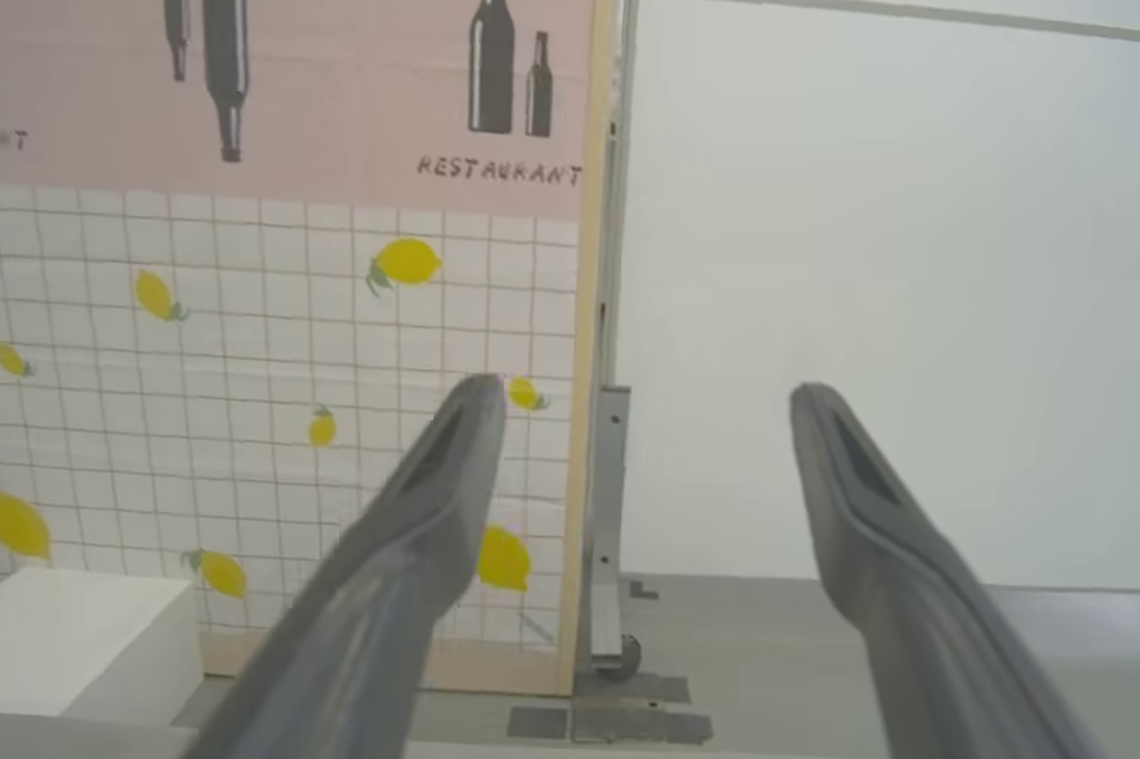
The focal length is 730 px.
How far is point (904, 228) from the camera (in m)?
0.909
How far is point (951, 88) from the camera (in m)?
0.871
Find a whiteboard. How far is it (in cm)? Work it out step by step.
Position in the image: (1062, 237)
Opposite edges: (999, 583), (1050, 34)
Size in pixels = √((1050 − 999)² + (583 − 34)²) = 551 px
Real size ≈ 73.2 cm
Depth = focal length × real size ÷ size in pixels = 730 × 73.2 ÷ 551 = 97.0 cm
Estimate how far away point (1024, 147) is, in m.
0.888
